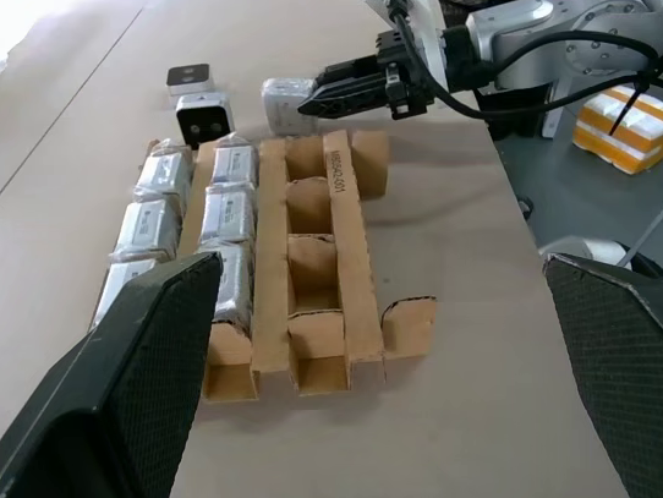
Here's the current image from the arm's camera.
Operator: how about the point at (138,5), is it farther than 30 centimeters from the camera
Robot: yes
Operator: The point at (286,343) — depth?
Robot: 22.3 centimeters
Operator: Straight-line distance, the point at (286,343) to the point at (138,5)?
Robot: 58.9 centimeters
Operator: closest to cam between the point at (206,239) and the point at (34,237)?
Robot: the point at (206,239)
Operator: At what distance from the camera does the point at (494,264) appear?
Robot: 28.0 centimeters
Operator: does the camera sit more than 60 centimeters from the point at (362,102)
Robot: no
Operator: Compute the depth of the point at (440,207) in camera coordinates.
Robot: 31.9 centimeters
